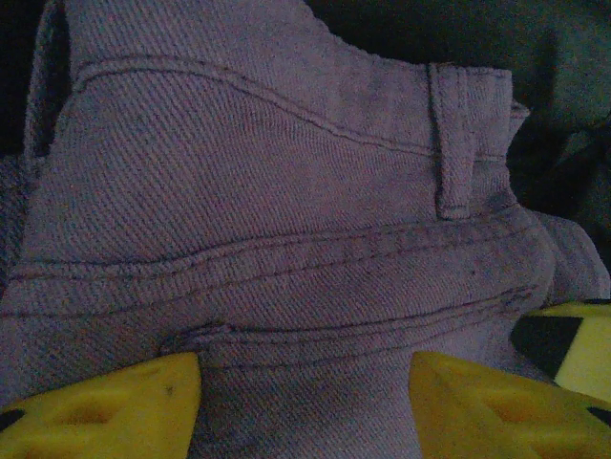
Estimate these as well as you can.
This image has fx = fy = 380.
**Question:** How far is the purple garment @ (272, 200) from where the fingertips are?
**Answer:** Around 0.043 m to the purple garment @ (272, 200).

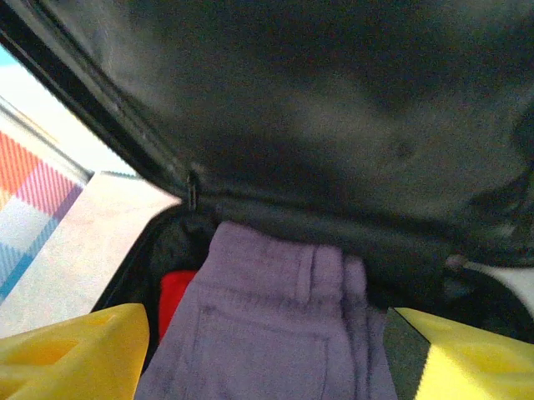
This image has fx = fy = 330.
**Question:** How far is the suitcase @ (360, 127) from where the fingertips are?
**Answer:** Around 0.138 m to the suitcase @ (360, 127).

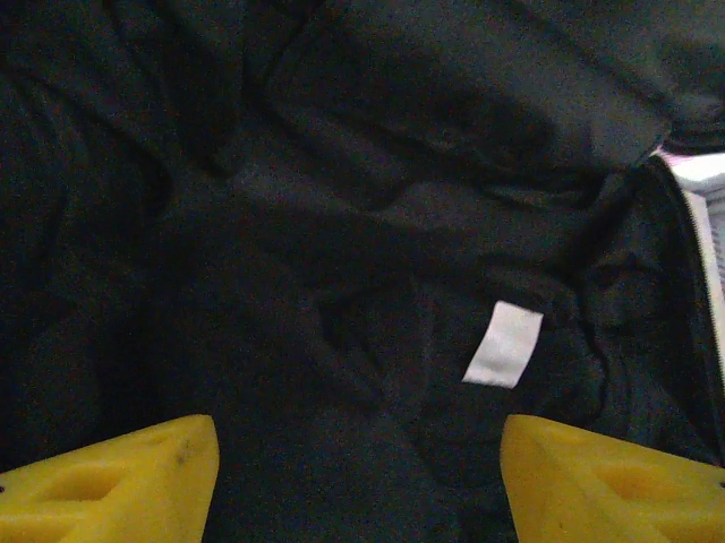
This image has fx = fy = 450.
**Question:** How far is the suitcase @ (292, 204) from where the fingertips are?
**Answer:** Around 0.150 m to the suitcase @ (292, 204).

